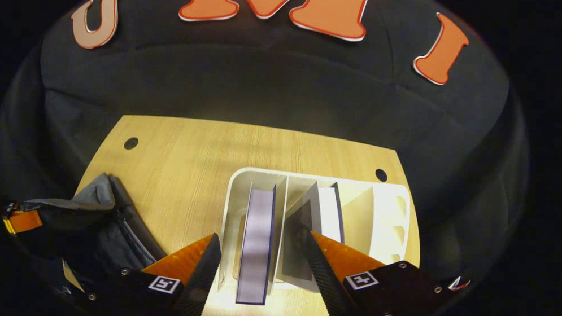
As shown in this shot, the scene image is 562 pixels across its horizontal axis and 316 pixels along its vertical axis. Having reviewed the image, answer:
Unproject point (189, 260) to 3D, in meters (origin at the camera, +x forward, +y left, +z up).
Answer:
(0.091, 0.058, -0.078)

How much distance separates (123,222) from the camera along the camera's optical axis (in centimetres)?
26.9

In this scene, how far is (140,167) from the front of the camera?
415 mm

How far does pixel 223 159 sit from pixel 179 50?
354 millimetres

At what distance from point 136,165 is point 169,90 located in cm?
27.3

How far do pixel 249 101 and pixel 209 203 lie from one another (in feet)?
1.076

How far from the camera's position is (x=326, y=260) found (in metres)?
0.103

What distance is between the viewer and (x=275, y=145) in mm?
551

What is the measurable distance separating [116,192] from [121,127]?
34.9 cm

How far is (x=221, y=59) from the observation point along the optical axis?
13.38 inches

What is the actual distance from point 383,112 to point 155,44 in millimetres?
642

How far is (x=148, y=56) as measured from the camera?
29.4cm

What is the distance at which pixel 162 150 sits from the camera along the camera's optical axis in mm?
467

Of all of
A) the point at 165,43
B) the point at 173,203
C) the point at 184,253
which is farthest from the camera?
the point at 173,203

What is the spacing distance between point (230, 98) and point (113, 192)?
43.5 centimetres

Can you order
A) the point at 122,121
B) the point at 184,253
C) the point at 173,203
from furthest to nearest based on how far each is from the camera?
the point at 122,121 → the point at 173,203 → the point at 184,253

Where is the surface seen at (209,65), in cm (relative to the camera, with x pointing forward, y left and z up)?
(35.3, 15.9, 25.2)

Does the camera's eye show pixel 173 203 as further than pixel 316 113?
No

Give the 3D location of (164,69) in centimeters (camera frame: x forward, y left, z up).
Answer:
(34.6, 29.1, 27.0)

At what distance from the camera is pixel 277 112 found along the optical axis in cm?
51.6

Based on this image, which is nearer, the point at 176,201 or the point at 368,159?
the point at 176,201

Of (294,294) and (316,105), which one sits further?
(316,105)

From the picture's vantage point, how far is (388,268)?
72 millimetres
